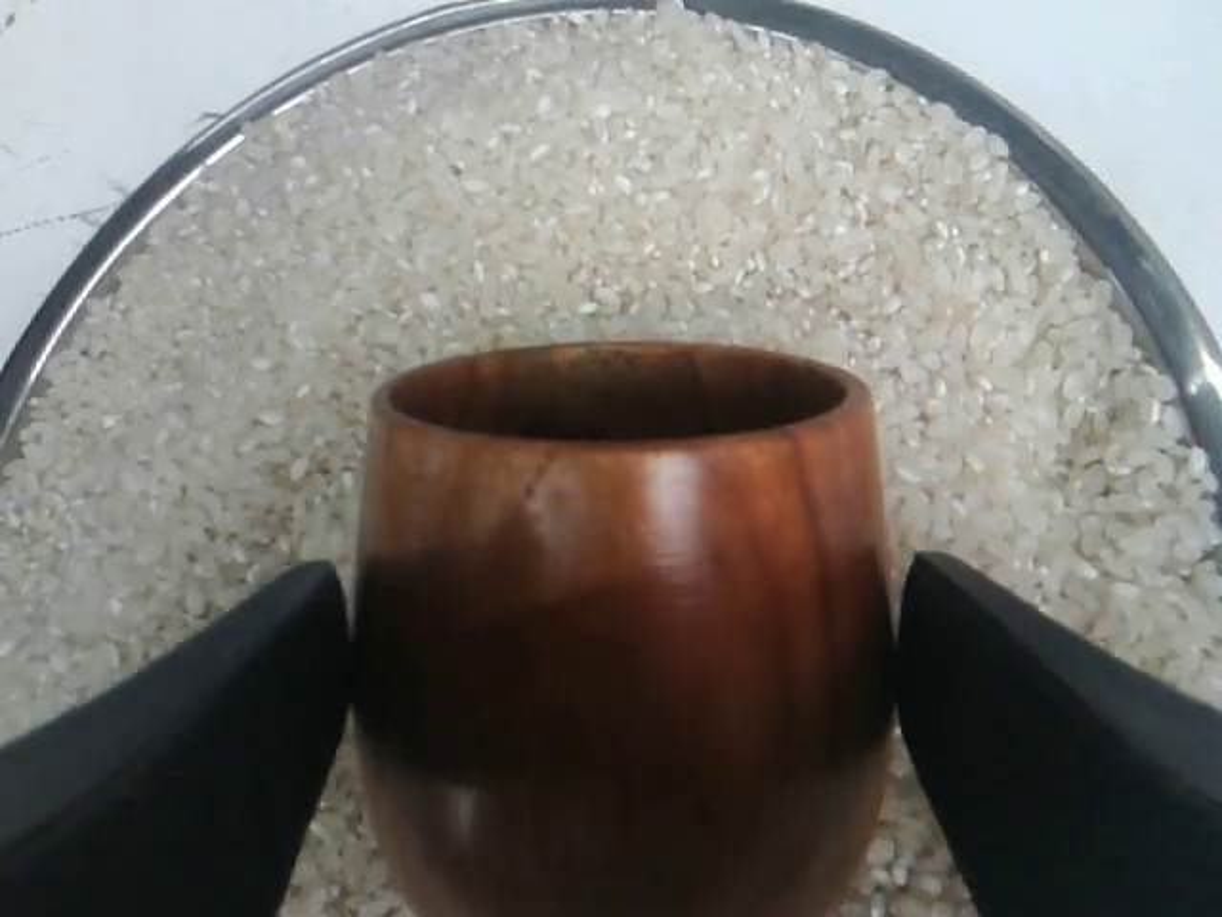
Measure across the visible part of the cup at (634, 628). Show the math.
Physical size ≈ 6.1 cm
Opposite edges: (356, 628), (890, 628)
Apparent size = 890 − 356 = 534 px
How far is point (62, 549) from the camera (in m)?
0.175
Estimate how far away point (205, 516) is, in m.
0.169
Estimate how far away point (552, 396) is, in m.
0.143
